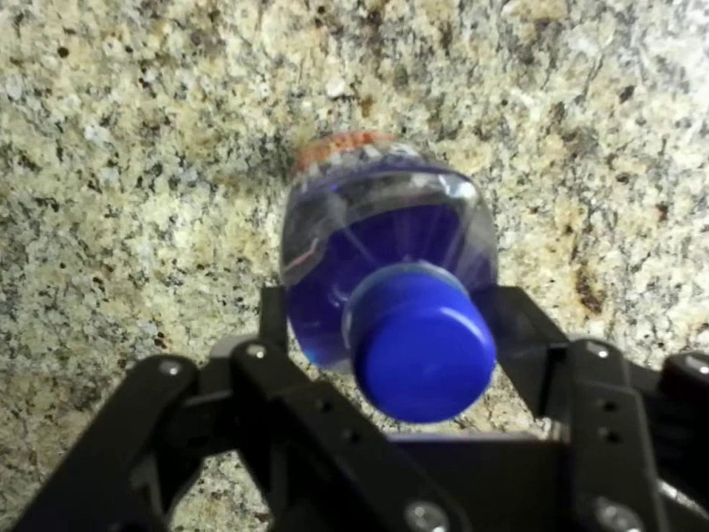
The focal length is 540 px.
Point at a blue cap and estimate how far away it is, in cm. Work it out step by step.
Position in the image: (422, 344)
Endpoints: (403, 268), (439, 420)
Apparent size = sqrt((439 - 403)^2 + (420 - 268)^2) = 156 px
True size: about 3.8 cm
Depth = focal length * true size / apparent size = 540 * 3.8 / 156 = 13.2 cm
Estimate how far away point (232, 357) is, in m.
0.123
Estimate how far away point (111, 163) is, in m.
0.280
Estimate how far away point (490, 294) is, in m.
0.160
